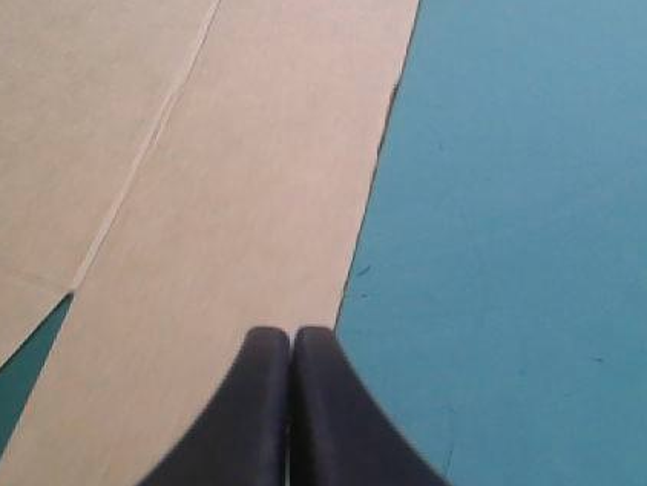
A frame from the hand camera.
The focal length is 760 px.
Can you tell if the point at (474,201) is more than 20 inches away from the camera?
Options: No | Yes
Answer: No
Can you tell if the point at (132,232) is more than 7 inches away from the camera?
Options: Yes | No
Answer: Yes
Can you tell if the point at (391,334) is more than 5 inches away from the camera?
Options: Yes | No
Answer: Yes
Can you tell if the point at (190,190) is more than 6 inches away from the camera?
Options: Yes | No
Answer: Yes
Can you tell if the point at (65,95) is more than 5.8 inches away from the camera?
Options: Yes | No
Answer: Yes
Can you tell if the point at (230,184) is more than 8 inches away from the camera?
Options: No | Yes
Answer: Yes
